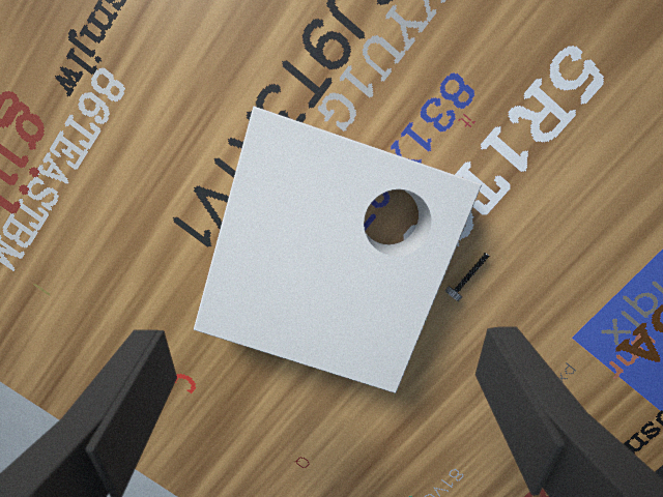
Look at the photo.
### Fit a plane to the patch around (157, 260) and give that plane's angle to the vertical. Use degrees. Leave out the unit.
90

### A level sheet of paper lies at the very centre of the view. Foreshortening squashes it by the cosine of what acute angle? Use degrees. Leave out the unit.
12

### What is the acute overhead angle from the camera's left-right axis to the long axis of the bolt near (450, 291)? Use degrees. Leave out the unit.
53

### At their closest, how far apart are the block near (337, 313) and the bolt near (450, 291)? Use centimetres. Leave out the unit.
0.9

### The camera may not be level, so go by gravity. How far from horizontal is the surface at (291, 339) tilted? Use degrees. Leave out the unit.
0

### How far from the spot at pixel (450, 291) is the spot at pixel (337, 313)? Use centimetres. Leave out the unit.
5.0

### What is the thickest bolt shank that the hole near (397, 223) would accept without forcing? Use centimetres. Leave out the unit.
2.4

